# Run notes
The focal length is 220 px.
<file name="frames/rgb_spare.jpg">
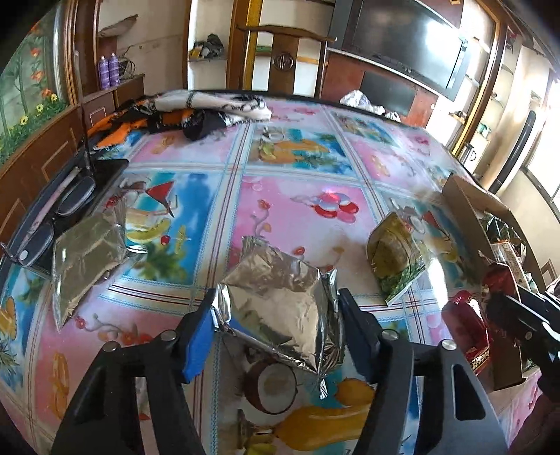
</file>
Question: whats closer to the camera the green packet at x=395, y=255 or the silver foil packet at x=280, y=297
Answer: The silver foil packet

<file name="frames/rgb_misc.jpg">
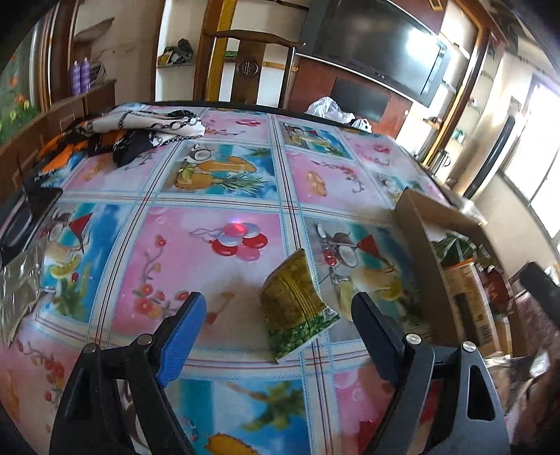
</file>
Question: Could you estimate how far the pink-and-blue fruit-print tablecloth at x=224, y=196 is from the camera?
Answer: Approx. 21.2 cm

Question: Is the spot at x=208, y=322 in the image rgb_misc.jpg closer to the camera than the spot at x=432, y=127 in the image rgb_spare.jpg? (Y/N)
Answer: Y

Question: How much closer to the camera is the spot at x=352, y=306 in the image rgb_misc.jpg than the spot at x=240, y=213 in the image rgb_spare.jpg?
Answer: 6.5 cm

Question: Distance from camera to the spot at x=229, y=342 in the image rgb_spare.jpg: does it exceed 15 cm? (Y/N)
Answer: N

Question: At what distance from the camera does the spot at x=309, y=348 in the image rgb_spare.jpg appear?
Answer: Approx. 9.0 cm

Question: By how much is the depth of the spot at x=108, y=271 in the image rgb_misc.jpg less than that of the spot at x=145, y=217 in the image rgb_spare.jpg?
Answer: 3.1 cm

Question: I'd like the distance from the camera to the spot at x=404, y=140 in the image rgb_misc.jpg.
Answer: Approx. 170.6 cm

